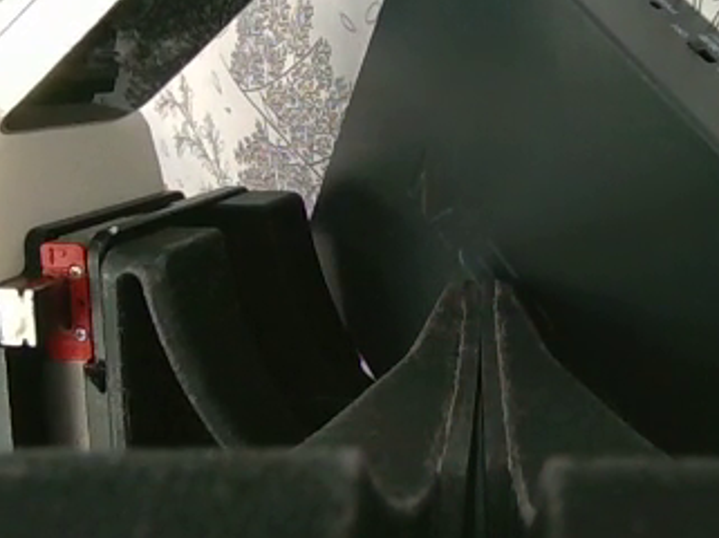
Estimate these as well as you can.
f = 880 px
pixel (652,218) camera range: 4.5 inches
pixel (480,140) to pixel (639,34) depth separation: 1.1 inches
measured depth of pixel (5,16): 5.8 inches
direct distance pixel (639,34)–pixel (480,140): 1.4 inches
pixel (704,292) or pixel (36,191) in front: pixel (704,292)
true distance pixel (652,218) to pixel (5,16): 4.2 inches
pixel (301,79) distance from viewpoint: 9.7 inches
